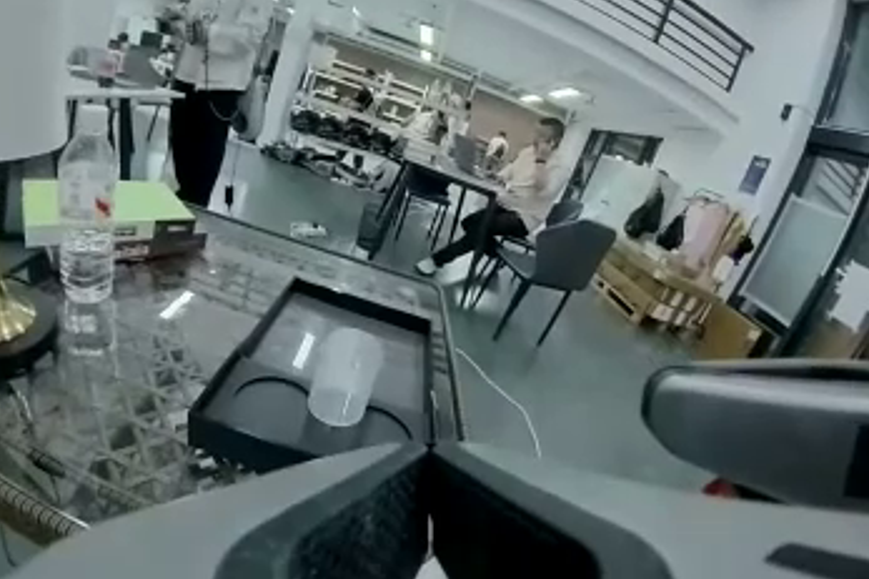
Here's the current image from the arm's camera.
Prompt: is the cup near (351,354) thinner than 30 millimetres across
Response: nope

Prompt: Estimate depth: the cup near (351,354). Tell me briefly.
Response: The z-distance from the camera to the cup near (351,354) is 352 millimetres.

